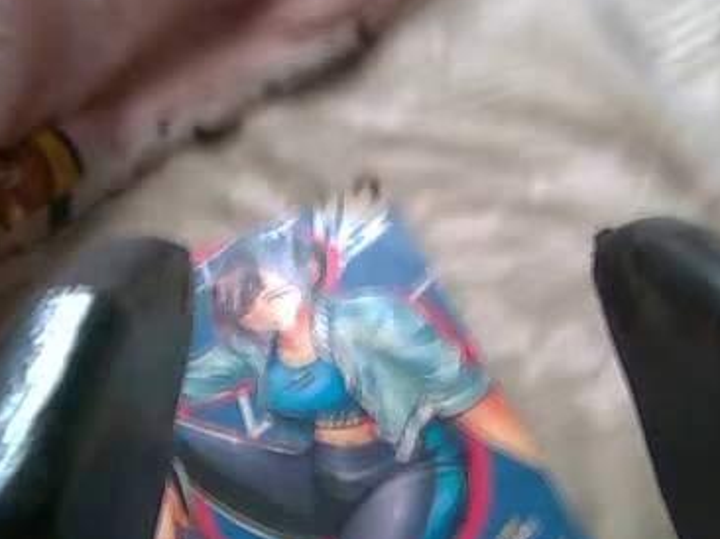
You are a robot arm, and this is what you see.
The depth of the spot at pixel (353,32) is 0.402 m.
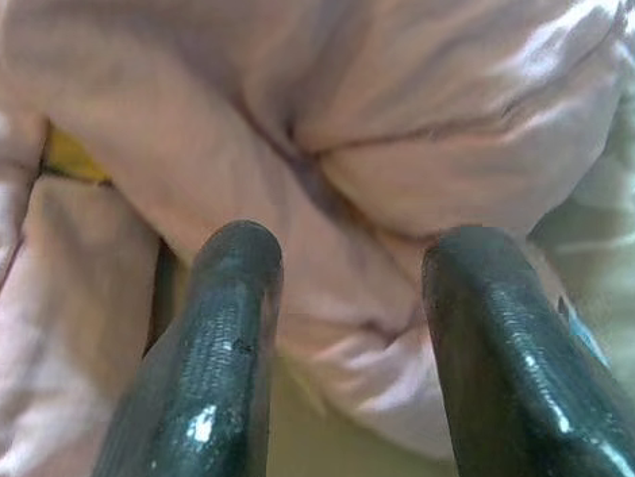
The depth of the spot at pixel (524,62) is 0.148 m.
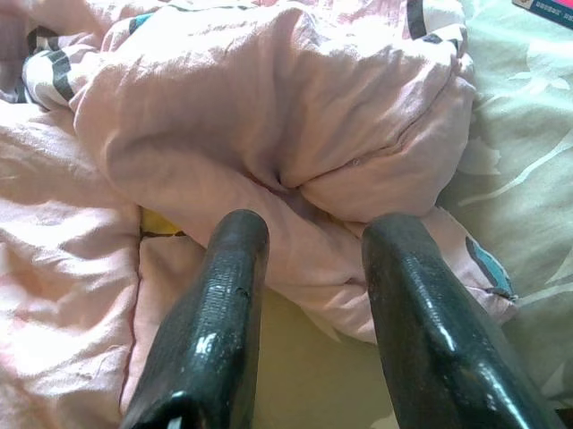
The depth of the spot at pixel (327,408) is 0.193 m.
